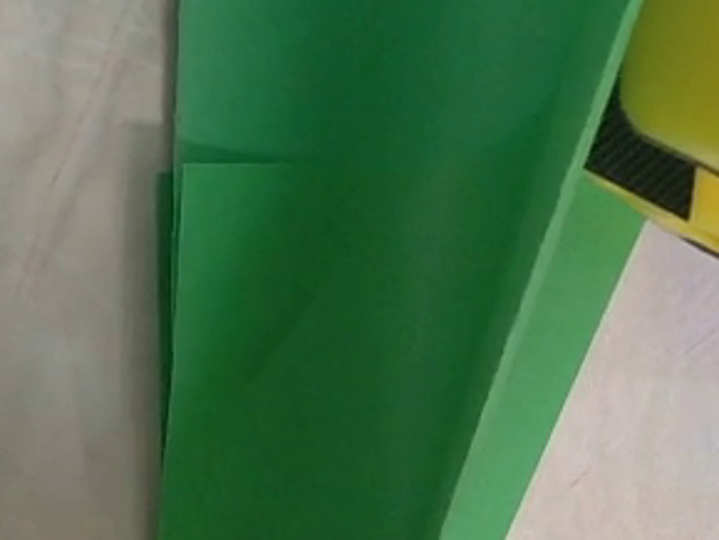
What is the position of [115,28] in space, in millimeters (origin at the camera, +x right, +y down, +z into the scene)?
(-20, -20, 83)

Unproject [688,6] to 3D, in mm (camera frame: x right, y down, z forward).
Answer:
(29, -23, 86)

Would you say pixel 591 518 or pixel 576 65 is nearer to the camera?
pixel 576 65

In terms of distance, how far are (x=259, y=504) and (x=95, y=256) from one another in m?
0.029

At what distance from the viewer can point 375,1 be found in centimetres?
9.3

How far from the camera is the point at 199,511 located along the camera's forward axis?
0.089 metres

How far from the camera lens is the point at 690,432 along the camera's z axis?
0.184 m

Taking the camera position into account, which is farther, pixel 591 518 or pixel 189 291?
pixel 591 518

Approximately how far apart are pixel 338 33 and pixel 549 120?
0.021 metres

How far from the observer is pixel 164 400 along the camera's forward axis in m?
0.088

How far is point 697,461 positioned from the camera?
0.188m

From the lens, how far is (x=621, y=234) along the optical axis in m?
0.154

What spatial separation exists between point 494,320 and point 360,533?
0.082ft

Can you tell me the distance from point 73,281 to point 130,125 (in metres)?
0.014

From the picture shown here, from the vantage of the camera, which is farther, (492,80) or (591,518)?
(591,518)

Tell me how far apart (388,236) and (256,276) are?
1.3 cm

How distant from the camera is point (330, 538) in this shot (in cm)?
9.5

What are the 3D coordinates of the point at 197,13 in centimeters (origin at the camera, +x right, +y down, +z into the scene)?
(-1.4, -2.2, 8.7)

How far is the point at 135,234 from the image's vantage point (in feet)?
0.280

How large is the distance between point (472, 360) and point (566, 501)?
6.5cm

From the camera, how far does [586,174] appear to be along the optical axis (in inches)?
5.23
